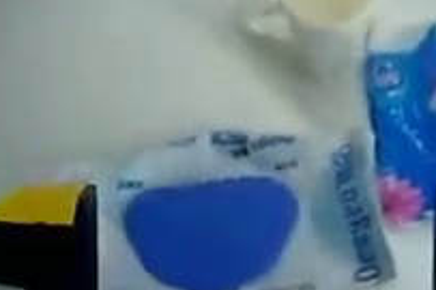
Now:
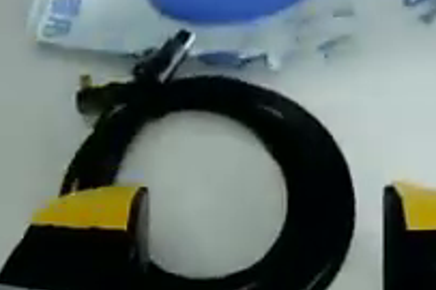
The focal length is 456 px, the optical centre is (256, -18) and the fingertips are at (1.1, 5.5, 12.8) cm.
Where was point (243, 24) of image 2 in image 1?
out of view
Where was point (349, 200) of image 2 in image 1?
out of view
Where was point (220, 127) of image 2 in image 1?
out of view
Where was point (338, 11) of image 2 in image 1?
[303, 287]
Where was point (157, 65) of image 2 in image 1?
out of view
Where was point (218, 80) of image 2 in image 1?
out of view
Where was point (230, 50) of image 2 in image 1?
out of view
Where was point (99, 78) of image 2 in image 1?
out of view
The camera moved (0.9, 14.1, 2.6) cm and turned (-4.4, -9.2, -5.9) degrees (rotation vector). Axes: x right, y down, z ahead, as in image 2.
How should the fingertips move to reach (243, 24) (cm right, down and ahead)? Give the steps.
Match in image 1: out of view, so can't triangulate
Depth ≈ 20.0 cm
Right of the camera = (x − centre x) × depth ÷ focal length = (243 − 256) × 20.0 ÷ 456 = -0.6 cm
Down from the camera = (y − centre y) × depth ÷ focal length = (24 − (-18)) × 20.0 ÷ 456 = 1.8 cm
From the fingertips = (right, down, depth) − fingertips = (-0.6, 1.8, 20.0) − (1.1, 5.5, 12.8) = (-1.7, -3.7, 7.2) cm
Between the fingers? no
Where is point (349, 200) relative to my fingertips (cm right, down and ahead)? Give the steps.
Match in image 1: out of view, so can't triangulate
Depth ≈ 14.0 cm
Right of the camera ≈ 3.2 cm
Down from the camera ≈ 7.4 cm
From the fingertips = (right, down, depth) − fingertips = (3.2, 7.4, 14.0) − (1.1, 5.5, 12.8) = (2.1, 1.9, 1.2) cm
Between the fingers? no
